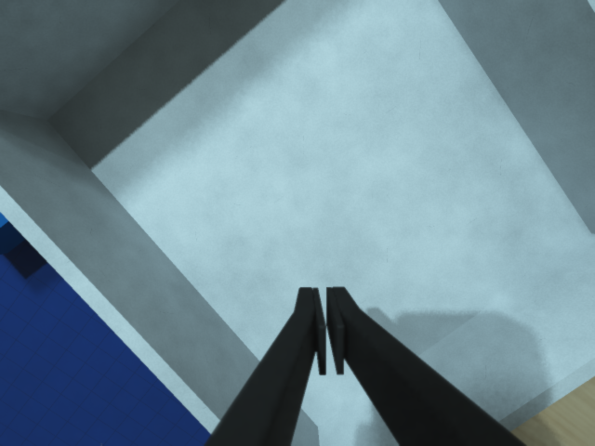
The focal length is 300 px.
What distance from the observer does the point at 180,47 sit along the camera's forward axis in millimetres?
167

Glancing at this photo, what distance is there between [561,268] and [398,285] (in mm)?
96

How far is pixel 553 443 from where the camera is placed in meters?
0.211

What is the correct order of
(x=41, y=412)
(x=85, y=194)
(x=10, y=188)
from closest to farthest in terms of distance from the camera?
1. (x=10, y=188)
2. (x=85, y=194)
3. (x=41, y=412)

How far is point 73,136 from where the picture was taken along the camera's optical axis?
17.4 cm

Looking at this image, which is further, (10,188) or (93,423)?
(93,423)

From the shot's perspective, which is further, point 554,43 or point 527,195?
point 527,195

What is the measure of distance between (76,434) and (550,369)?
29.0 cm

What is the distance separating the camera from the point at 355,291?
0.189 meters

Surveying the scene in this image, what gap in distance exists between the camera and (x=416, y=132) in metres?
0.175

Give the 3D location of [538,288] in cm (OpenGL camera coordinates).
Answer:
(14.4, -3.9, -17.7)

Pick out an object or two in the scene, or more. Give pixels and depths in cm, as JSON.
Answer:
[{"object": "bin", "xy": [314, 185], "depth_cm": 17.9}]

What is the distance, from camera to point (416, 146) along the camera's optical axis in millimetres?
176

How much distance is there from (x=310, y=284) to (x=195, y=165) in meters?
0.101

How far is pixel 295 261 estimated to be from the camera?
0.609 feet

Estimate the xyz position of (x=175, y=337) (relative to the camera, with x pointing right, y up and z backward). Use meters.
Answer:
(-0.059, -0.055, -0.142)

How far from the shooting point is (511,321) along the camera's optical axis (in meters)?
0.170

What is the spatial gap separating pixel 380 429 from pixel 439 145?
0.168 m
